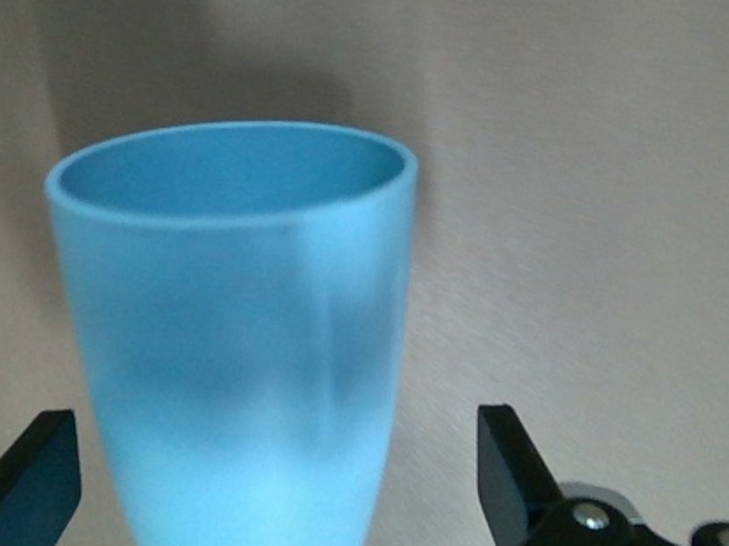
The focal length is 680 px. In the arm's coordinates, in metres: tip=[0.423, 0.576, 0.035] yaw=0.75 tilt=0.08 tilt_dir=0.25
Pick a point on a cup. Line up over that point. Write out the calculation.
Cup: pixel (236, 253)
Spot straight below the gripper: (279, 420)
Offset right in the picture ≈ -0.007 m
Offset up in the picture ≈ 0.051 m
Picture right, in the arm's axes = (cos(yaw), sin(yaw)) = (cos(0.75), sin(0.75)) = (0.732, 0.682)
Picture up, in the arm's axes = (-sin(yaw), cos(yaw)) = (-0.682, 0.732)
Move = offset right × picture right + offset up × picture up = -0.007 × (0.732, 0.682) + 0.051 × (-0.682, 0.732) = (-0.040, 0.033) m
Target = tip + move = (0.423, 0.576) + (-0.040, 0.033) = (0.383, 0.609) m
Distance to move = √((-0.040)² + 0.033²) = 0.052 m
Lined up to begin with (within 0.02 m)? 0.052 ≥ 0.02, so no
